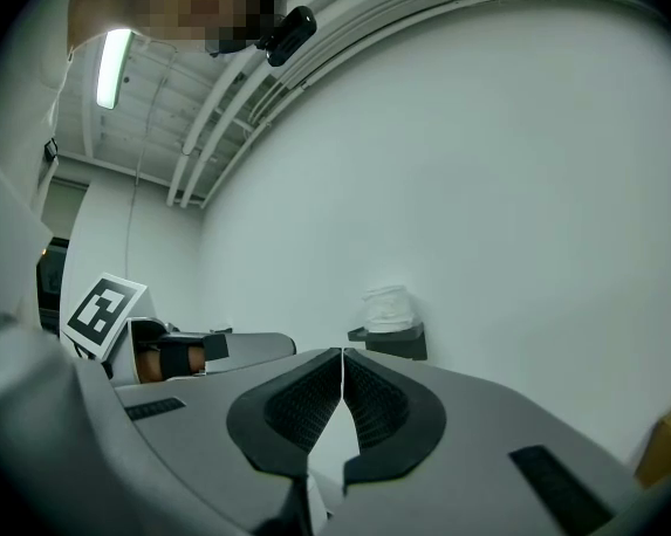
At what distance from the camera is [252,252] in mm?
939

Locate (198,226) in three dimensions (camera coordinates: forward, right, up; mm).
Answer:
(1942, -1766, 512)

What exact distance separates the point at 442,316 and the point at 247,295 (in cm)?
92.2

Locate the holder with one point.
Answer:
(395, 341)

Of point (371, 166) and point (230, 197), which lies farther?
point (230, 197)

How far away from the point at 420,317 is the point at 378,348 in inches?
5.16

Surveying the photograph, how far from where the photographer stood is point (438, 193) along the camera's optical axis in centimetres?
39.1

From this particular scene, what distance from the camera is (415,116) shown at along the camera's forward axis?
436 mm

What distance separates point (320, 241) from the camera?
2.057 feet

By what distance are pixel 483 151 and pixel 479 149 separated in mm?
12

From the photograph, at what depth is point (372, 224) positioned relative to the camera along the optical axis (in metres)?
0.504

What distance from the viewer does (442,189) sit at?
0.385 m

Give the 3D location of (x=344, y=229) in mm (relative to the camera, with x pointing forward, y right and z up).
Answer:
(566, 30, 124)

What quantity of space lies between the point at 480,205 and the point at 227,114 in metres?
1.518

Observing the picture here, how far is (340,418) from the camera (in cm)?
49.0

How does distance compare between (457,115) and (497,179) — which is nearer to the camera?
(497,179)

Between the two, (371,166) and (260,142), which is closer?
(371,166)

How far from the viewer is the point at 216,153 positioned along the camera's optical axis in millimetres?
1419
